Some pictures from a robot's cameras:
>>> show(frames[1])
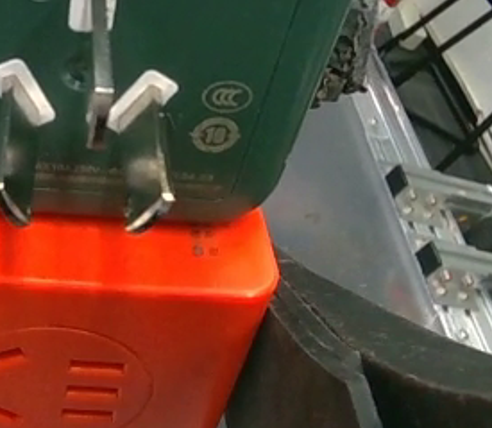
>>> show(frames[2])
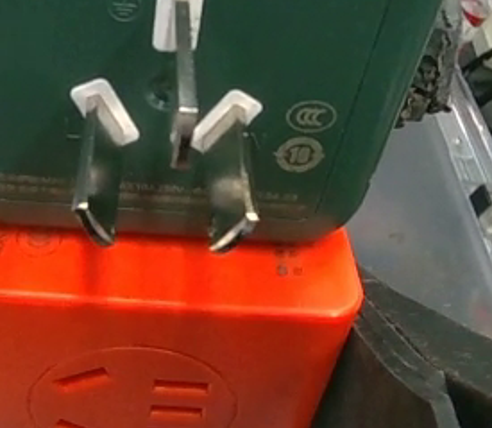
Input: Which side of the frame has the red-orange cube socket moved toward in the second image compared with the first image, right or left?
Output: right
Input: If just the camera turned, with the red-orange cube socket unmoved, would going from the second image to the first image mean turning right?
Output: yes
